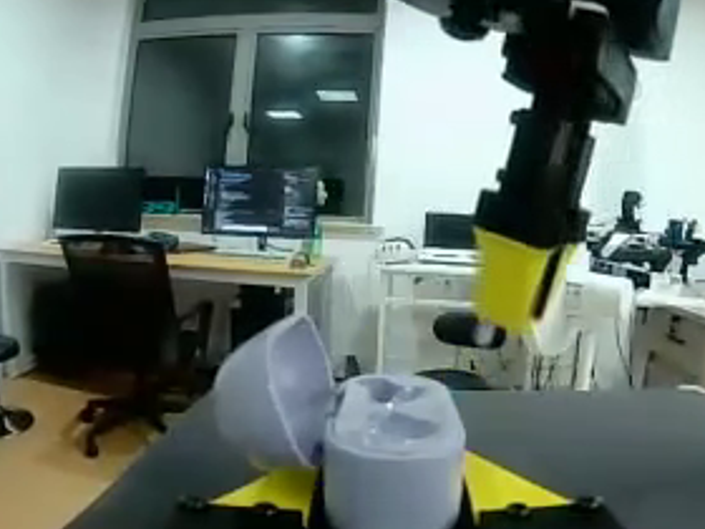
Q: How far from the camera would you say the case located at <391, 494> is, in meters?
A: 0.09
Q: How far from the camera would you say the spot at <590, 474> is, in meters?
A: 0.43
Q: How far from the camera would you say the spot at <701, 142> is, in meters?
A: 2.42
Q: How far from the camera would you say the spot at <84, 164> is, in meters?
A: 3.02
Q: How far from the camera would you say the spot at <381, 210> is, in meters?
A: 2.87
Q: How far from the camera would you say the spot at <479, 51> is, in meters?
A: 2.71
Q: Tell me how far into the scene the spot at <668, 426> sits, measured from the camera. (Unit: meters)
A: 0.52
